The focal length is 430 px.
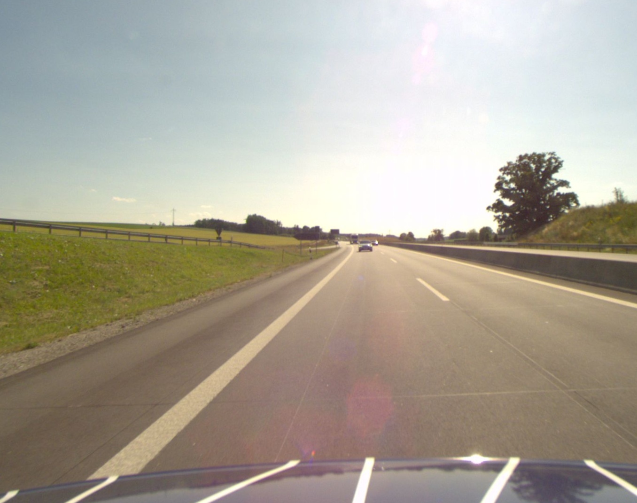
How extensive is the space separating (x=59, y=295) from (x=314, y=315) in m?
8.55

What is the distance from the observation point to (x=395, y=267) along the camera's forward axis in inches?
935

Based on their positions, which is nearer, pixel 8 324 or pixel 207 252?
pixel 8 324

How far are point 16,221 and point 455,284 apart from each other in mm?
24253

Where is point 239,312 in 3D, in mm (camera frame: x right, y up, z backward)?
(-1823, -1474, -10760)

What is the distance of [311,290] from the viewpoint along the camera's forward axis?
14.6 meters

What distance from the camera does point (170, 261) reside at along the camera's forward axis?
78.0ft

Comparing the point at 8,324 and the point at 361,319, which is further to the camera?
the point at 8,324

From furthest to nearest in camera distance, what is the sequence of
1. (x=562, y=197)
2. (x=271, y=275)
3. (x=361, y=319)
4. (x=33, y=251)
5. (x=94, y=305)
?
(x=562, y=197) → (x=271, y=275) → (x=33, y=251) → (x=94, y=305) → (x=361, y=319)

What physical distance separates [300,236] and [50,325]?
45.8m

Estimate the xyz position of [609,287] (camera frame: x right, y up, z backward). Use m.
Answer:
(7.89, -0.97, -10.68)

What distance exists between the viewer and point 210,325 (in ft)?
29.9

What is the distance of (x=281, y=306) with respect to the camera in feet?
37.4

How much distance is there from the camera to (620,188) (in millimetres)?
53049

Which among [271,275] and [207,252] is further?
[207,252]

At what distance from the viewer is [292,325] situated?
8.73 m

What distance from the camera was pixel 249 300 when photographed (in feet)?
42.3

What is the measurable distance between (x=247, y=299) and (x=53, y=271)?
6966 mm

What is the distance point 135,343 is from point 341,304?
16.6 feet

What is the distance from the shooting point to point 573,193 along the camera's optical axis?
73.1 metres

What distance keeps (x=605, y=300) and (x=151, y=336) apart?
10.0 m

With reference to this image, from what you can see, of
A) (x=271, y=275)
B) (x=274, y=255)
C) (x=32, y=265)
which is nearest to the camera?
(x=32, y=265)

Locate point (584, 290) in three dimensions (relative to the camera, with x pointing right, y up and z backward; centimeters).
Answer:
(748, -111, -1116)
